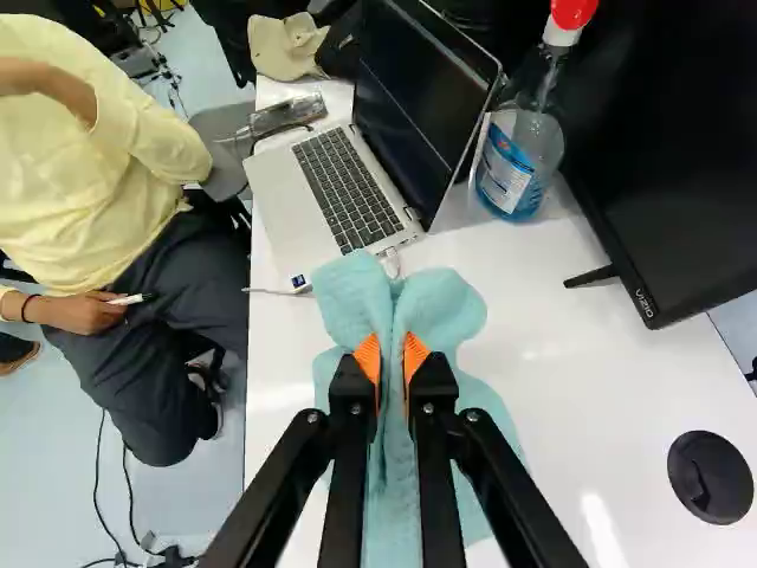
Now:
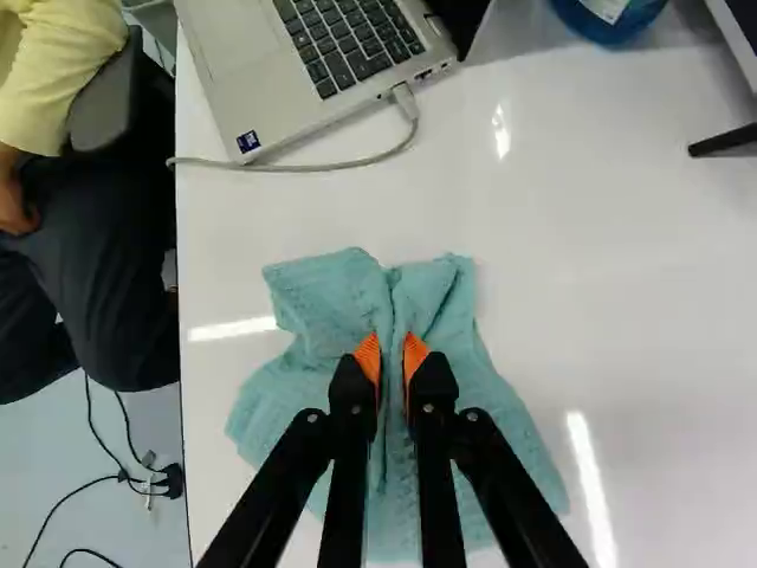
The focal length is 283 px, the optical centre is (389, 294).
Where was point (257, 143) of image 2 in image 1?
[304, 282]
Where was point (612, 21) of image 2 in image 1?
[510, 211]
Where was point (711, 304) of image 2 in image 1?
[585, 381]
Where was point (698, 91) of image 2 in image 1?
[570, 246]
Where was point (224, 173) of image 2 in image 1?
[282, 298]
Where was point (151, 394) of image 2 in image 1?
[160, 471]
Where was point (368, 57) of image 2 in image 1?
[371, 232]
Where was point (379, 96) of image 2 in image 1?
[377, 254]
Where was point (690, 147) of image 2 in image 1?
[564, 282]
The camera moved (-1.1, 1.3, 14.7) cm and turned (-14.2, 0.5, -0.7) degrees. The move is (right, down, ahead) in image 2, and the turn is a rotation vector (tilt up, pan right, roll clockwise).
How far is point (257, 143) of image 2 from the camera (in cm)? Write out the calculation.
Match in image 1: (304, 282)
Lens distortion: small
Without the rotation = (304, 282) rotated by (14.2, -0.5, 0.7) degrees = (298, 208)
Disparity in y = 208 − 143 = 65 px
Pixels from centre = 208 − 294 = -86 px
Depth = (focal length × move down − pixels from centre × move ahead) ÷ disparity = (283 × 1.3 − (-86) × 14.7) ÷ 65 = (367.9 − (-1264.2)) ÷ 65 = 1632.1 ÷ 65 = 25.1 cm
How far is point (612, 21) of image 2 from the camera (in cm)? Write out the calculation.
Match in image 1: (510, 211)
Lens distortion: too large to triangulate
Depth ≈ 22.8 cm
